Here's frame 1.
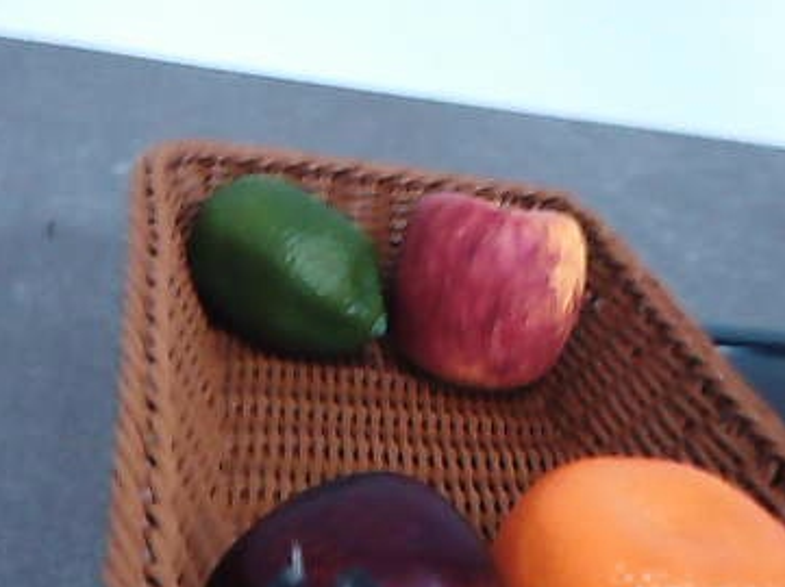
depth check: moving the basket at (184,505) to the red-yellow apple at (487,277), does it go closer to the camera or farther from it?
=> farther
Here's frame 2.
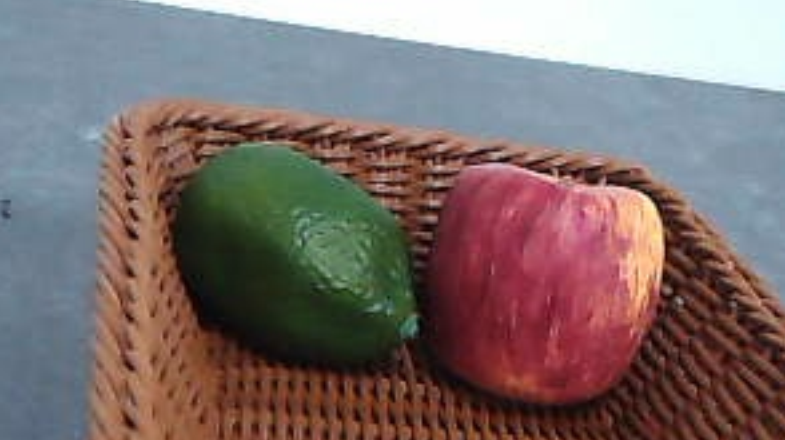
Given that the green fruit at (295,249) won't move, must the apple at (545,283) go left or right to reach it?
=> left
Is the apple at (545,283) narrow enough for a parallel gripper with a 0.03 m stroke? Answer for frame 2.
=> No.
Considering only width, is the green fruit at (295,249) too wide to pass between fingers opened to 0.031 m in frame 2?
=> Yes.
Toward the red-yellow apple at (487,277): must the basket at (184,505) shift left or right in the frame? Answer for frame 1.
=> right
